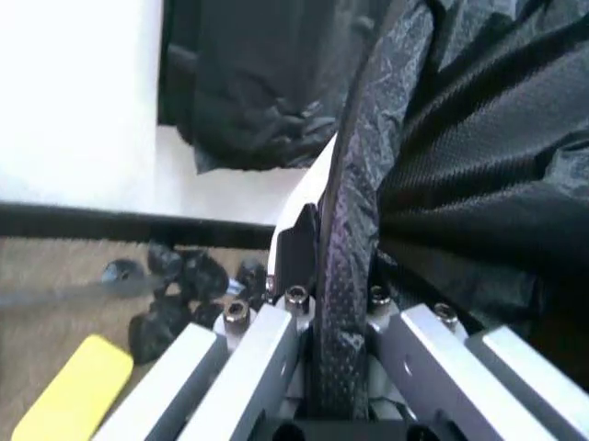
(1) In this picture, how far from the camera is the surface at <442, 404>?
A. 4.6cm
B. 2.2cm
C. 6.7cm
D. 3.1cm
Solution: C. 6.7cm
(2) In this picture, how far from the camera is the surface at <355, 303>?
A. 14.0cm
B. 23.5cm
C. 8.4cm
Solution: C. 8.4cm
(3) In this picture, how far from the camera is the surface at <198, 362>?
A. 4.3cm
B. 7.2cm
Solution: B. 7.2cm
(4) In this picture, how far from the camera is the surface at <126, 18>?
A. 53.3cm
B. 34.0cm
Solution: B. 34.0cm
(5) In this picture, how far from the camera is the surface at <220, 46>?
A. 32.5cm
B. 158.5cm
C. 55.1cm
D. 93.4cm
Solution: A. 32.5cm
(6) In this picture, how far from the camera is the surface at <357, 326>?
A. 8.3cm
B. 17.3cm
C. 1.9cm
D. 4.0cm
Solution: A. 8.3cm
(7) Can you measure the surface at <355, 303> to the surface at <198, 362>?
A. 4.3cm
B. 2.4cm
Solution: A. 4.3cm
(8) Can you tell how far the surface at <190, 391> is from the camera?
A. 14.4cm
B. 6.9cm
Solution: B. 6.9cm
